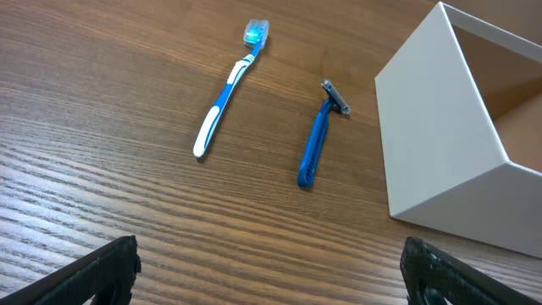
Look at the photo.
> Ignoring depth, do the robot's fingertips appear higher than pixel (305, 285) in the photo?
yes
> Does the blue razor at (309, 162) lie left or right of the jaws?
right
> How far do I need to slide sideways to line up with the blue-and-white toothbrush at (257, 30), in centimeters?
left 1.6 cm
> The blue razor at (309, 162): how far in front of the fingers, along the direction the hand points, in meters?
0.134 m
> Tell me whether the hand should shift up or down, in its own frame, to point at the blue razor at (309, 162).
down
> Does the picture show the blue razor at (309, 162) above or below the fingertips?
above
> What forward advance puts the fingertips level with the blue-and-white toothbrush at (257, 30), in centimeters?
25.9 cm
